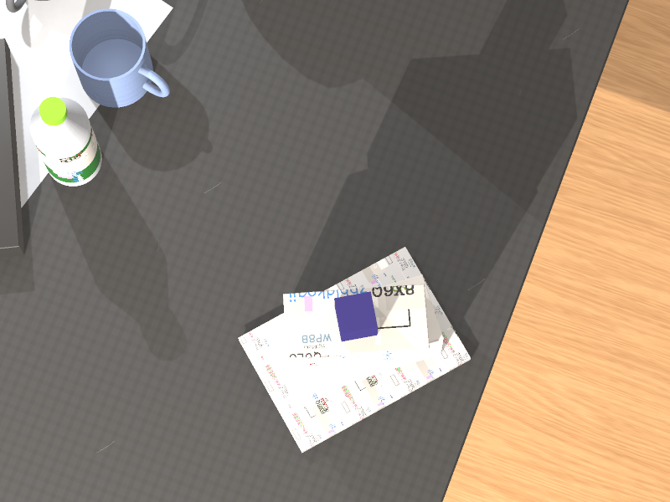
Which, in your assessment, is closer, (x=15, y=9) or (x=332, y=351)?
(x=332, y=351)

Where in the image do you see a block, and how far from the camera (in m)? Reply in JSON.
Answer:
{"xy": [356, 316], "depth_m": 2.359}

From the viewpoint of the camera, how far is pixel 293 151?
2.606 m

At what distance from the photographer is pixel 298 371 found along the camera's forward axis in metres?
2.435

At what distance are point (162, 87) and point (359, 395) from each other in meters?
0.426

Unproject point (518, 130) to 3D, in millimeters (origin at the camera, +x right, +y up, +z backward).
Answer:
(219, 144, -2610)

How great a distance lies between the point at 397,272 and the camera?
100.64 inches

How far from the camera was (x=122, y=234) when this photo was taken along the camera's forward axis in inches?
101.66

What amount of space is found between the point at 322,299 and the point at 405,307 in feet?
0.300

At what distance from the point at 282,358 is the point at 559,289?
37.47 inches

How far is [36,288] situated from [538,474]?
38.31 inches

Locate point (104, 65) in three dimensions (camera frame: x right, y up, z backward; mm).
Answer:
(-277, 223, -2631)

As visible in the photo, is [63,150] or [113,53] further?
[113,53]

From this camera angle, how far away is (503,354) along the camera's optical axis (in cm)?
327.7

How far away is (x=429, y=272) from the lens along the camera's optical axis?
2.566 metres

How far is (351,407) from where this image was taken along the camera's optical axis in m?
2.516

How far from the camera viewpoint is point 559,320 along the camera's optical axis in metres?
3.290

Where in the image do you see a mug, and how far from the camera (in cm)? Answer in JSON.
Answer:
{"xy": [114, 58], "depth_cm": 263.3}
